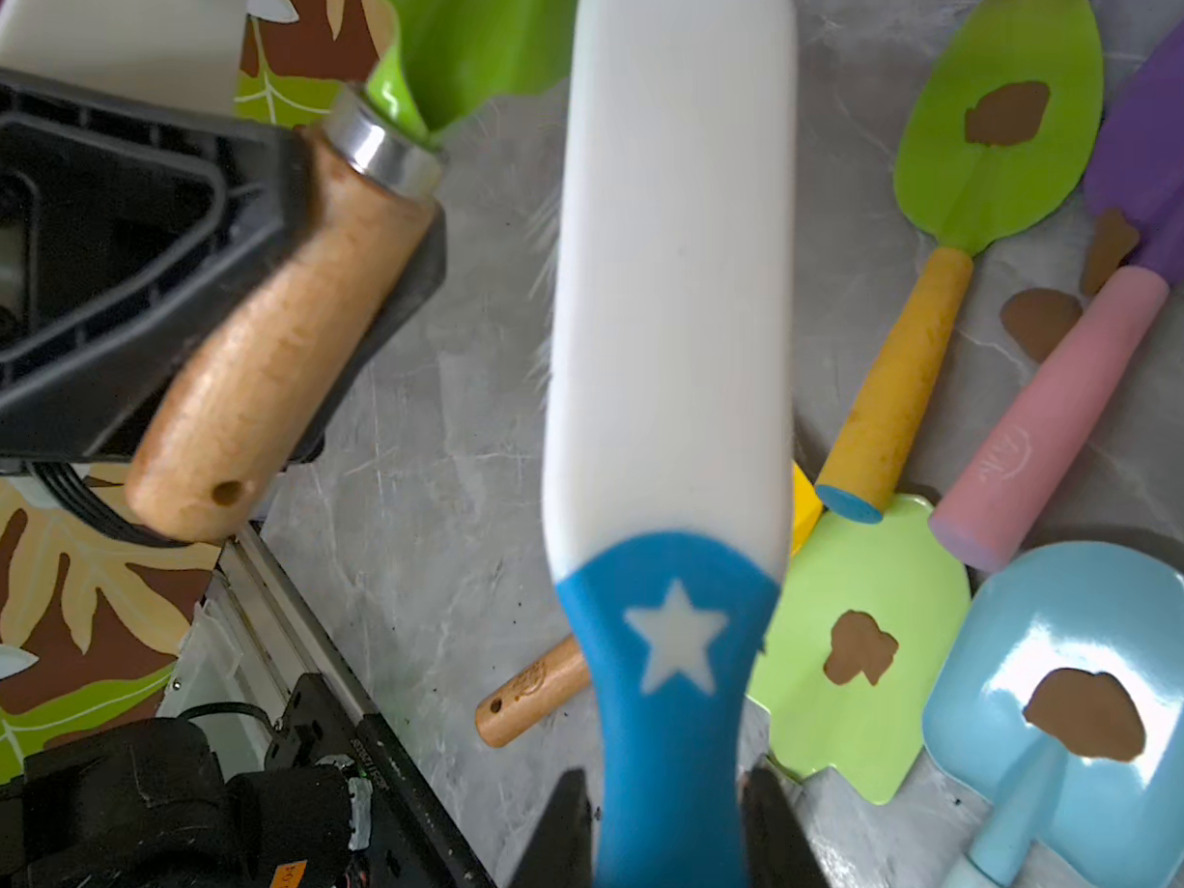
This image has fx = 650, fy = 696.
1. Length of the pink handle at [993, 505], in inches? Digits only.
4.1
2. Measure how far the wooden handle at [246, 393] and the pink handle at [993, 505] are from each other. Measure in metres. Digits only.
0.194
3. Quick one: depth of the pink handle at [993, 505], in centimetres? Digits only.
19.7
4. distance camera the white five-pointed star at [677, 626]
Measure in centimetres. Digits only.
8.0
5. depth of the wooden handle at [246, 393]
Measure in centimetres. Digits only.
11.3
